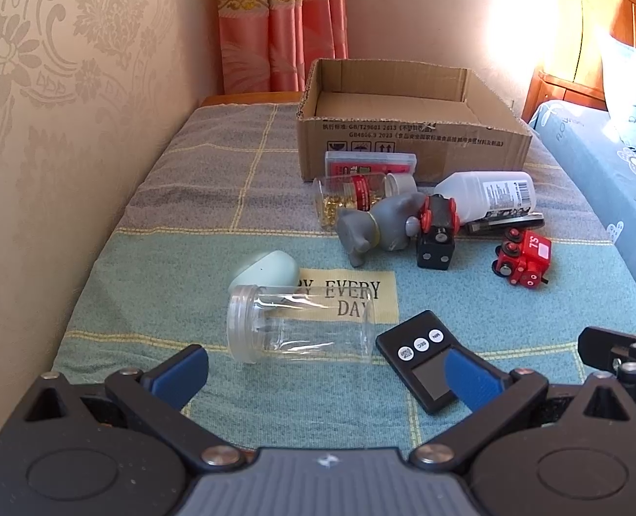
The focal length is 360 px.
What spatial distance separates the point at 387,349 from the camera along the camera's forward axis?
0.24 meters

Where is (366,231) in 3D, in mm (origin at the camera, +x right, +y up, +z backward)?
(37, 20, -282)

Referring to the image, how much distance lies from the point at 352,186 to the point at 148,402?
10.43 inches

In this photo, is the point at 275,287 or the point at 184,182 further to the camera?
the point at 184,182

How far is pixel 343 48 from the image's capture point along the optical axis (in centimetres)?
82.5

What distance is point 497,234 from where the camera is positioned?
0.33 metres

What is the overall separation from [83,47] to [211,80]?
386mm

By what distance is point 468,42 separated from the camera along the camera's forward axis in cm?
101.7

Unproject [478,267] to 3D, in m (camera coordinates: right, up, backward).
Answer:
(0.142, -0.008, -0.301)

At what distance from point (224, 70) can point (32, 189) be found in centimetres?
51.5

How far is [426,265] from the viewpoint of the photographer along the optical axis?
299mm

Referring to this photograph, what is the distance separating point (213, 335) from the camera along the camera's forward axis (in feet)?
0.85

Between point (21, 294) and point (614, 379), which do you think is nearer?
point (614, 379)

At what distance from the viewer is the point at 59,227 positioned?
27.4cm

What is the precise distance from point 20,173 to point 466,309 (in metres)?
0.38

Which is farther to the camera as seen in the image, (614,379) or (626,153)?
(626,153)

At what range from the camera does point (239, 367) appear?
0.785ft
